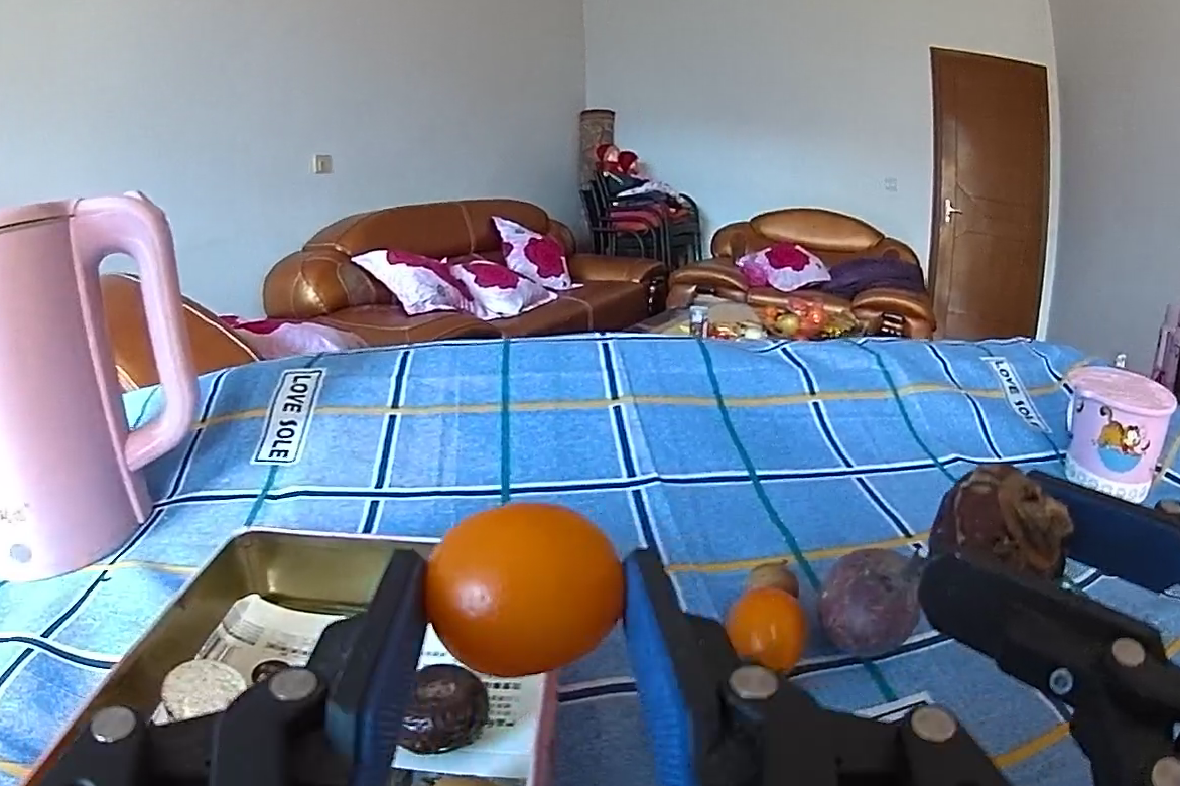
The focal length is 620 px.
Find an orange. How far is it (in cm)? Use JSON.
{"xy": [521, 583], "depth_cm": 10.5}
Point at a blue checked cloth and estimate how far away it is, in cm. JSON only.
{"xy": [734, 455], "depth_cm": 38.5}
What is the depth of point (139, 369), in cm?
93.5
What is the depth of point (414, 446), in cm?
40.2
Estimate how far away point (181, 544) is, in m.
0.32
